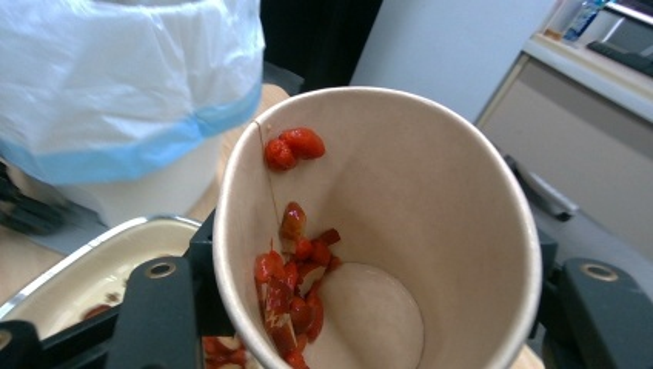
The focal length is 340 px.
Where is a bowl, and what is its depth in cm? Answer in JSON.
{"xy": [428, 294], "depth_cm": 13.0}
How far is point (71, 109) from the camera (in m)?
0.208
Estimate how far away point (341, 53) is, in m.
1.587
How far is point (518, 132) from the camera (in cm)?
132.5
